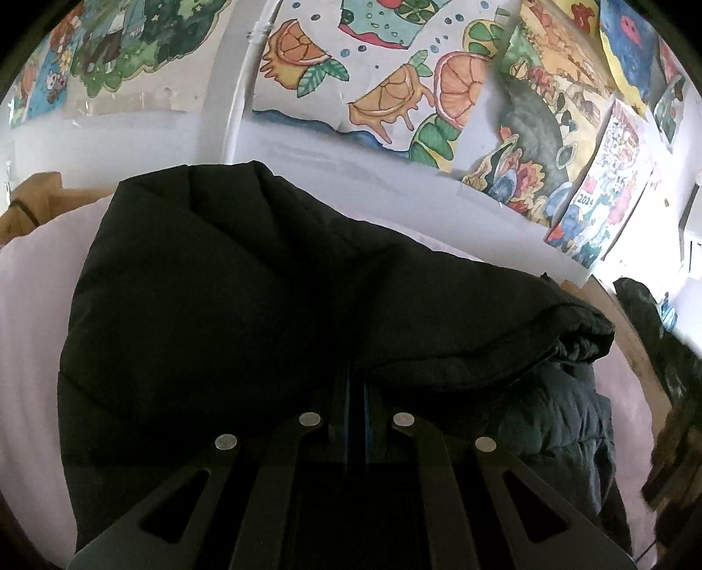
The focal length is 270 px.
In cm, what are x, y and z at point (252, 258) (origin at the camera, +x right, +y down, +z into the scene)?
(-4.7, -1.7, 12.0)

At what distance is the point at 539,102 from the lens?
0.23 metres

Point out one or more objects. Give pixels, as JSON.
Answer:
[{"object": "black puffer jacket", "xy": [245, 307]}, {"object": "pink bedsheet", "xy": [30, 316]}]

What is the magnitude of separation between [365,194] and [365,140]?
70 millimetres

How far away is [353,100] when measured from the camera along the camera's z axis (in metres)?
0.23

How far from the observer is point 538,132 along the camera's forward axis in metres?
0.27

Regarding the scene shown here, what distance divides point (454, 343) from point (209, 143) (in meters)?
0.31

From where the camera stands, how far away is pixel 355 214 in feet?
1.10

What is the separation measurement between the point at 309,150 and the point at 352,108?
0.07 meters

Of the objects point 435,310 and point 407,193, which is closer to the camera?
point 435,310

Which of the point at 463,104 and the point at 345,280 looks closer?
the point at 345,280

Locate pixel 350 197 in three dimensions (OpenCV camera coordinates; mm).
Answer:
(-2, -120, 318)

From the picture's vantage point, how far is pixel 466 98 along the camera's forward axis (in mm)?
240

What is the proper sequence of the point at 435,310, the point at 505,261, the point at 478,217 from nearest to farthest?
the point at 435,310
the point at 478,217
the point at 505,261

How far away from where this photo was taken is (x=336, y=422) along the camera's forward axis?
3.12 inches

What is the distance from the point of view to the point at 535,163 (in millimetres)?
304

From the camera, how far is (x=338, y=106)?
0.23 meters

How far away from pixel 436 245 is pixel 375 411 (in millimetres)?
264
